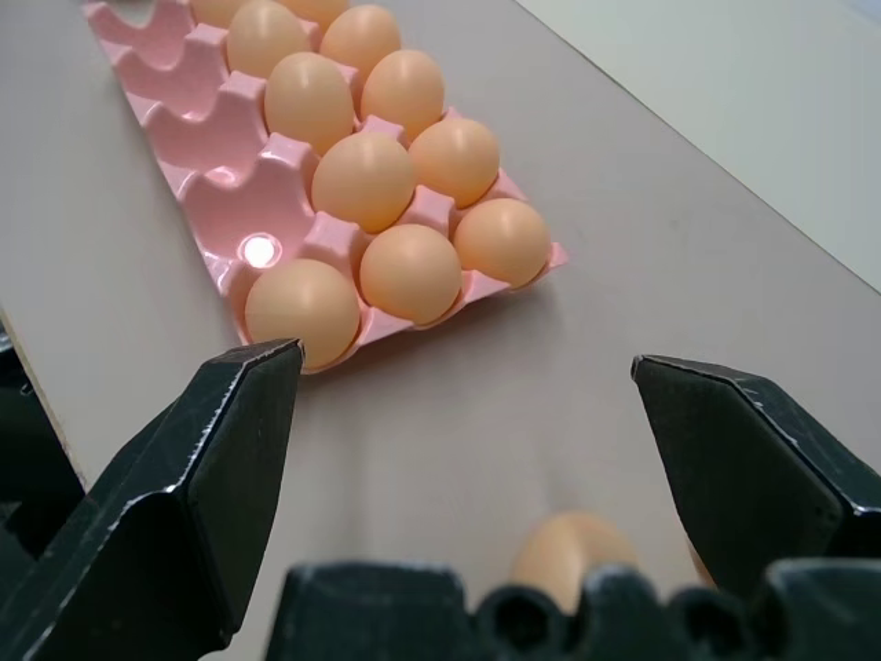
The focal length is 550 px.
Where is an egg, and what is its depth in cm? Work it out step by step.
Position in the image: (304, 302)
Edge pixels: (255, 285), (356, 335)
Size in pixels = sqrt((356 - 255)^2 + (335 - 285)^2) = 113 px
Actual size ≈ 3.9 cm
Depth = focal length * actual size / size in pixels = 550 * 3.9 / 113 = 19.0 cm
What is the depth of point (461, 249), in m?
0.221
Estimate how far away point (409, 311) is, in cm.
19.7
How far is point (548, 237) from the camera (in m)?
0.225
